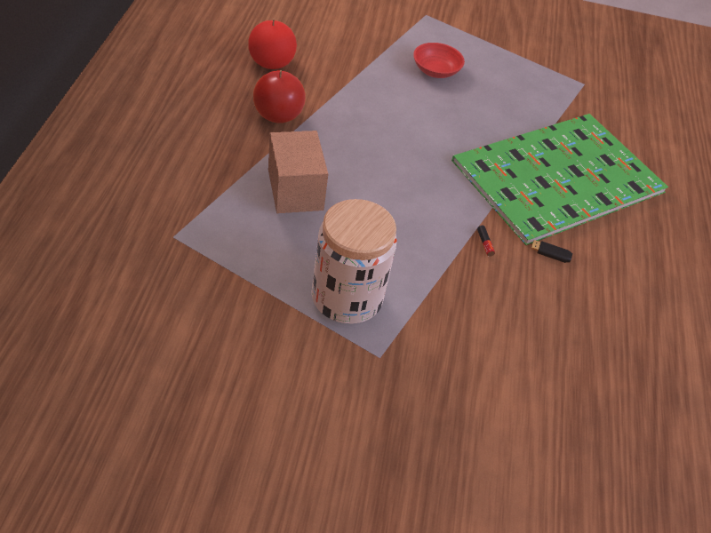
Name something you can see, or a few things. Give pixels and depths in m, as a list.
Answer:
- battery (485, 241): 0.971 m
- book (558, 177): 1.064 m

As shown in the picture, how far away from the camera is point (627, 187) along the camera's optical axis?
1.066m

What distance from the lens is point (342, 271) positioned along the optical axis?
80.3 centimetres

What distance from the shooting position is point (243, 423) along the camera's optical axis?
78.0cm

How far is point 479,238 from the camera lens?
3.235 ft

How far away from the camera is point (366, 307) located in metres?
0.853

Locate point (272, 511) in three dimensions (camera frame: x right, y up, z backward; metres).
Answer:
(-0.077, -0.227, -0.726)

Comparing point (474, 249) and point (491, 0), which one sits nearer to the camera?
point (474, 249)

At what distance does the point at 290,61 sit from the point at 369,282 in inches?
18.62

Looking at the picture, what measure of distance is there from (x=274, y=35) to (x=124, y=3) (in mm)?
383

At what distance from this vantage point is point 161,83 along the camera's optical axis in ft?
3.646

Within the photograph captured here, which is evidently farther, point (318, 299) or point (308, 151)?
point (308, 151)

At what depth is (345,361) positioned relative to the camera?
843mm

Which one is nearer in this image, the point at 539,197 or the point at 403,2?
the point at 539,197

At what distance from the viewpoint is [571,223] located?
3.306ft

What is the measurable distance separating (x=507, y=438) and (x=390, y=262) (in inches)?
8.57

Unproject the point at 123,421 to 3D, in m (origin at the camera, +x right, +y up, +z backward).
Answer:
(-0.228, -0.152, -0.766)

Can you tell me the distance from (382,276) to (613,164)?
455mm
